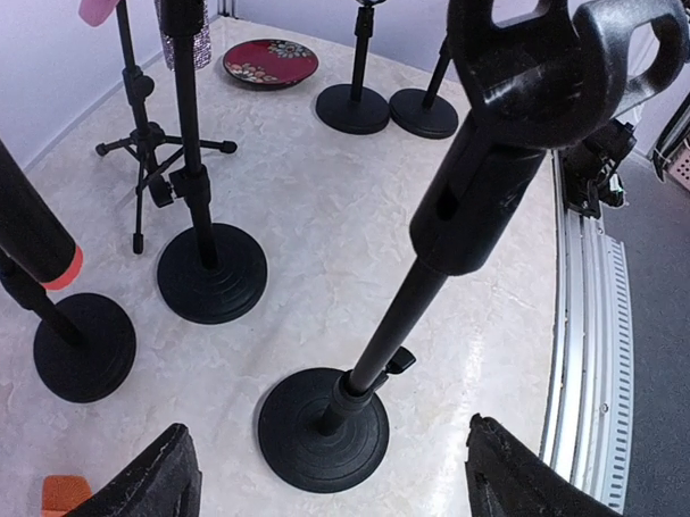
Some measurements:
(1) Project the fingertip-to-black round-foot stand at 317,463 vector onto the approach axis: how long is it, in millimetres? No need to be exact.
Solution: About 125 millimetres, forward only.
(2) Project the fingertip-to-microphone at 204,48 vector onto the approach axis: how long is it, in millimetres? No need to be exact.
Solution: About 241 millimetres, forward only.
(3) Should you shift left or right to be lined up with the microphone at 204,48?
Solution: That's left.
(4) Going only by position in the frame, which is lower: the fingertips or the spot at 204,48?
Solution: In the frame, the fingertips appear lower than the spot at 204,48.
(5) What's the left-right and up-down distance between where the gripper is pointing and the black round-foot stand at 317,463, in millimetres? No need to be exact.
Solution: 9 millimetres left and 203 millimetres down.
